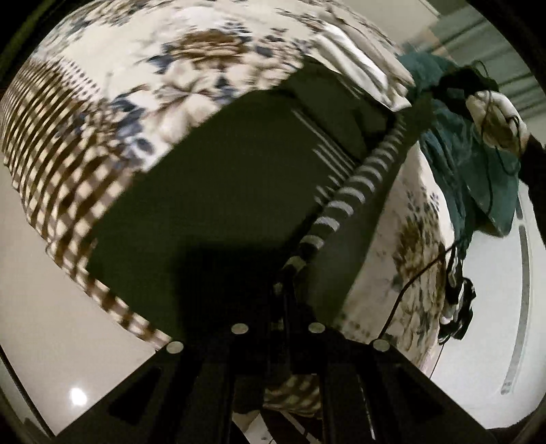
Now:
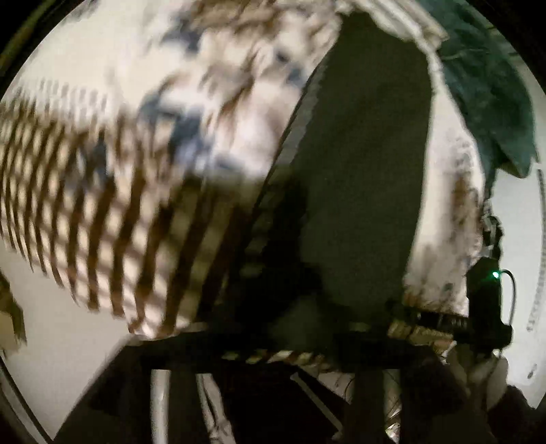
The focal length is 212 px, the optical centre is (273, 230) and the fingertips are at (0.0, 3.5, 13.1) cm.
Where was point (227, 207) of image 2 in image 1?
[132, 171]
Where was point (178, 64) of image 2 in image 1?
[149, 77]
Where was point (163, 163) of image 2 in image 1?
[109, 133]
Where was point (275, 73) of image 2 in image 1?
[210, 91]
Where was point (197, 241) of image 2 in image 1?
[104, 188]
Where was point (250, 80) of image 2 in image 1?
[188, 93]
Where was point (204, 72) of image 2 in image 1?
[162, 84]
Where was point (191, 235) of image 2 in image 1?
[104, 182]
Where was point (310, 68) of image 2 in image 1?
[241, 93]
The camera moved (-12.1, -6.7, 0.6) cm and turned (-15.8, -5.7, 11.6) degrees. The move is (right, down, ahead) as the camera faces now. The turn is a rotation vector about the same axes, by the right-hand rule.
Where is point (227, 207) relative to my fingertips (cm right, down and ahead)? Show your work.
In image 1: (132, 171)
Lens distortion: too large to triangulate
Depth ≈ 19.4 cm
Right of the camera ≈ -4.4 cm
Down from the camera ≈ -2.1 cm
From the fingertips = (right, down, depth) - fingertips = (-4.4, -2.1, 19.4) - (0.0, 3.5, 13.1) = (-4.4, -5.6, 6.3) cm
If I closed now, would that point be between the fingertips? no
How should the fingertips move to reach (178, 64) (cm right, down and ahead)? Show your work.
In image 1: (149, 77)
Lens distortion: too large to triangulate
Depth ≈ 15.9 cm
Right of the camera ≈ -10.4 cm
Down from the camera ≈ -18.1 cm
From the fingertips = (right, down, depth) - fingertips = (-10.4, -18.1, 15.9) - (0.0, 3.5, 13.1) = (-10.4, -21.6, 2.8) cm
If I closed now, would that point be between the fingertips? no
